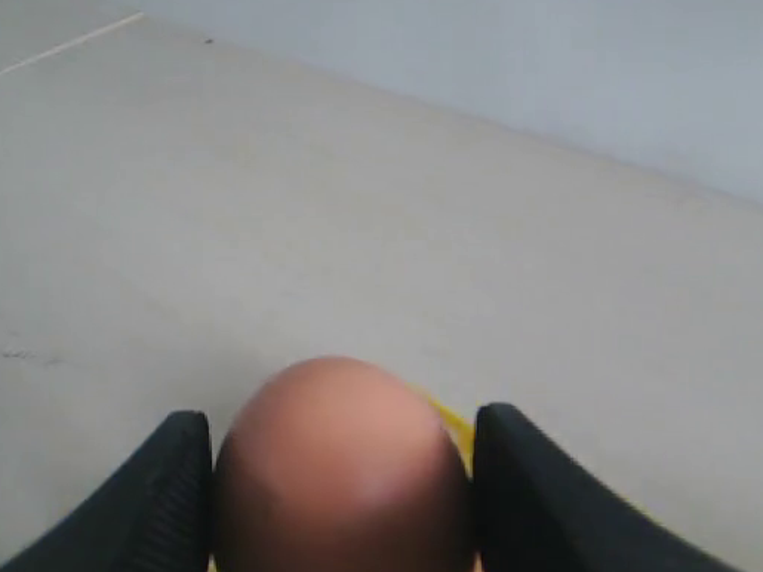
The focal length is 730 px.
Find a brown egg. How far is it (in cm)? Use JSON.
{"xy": [344, 540], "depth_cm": 10.0}
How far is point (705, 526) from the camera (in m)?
0.279
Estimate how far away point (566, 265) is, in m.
0.402
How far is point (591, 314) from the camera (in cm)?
37.1
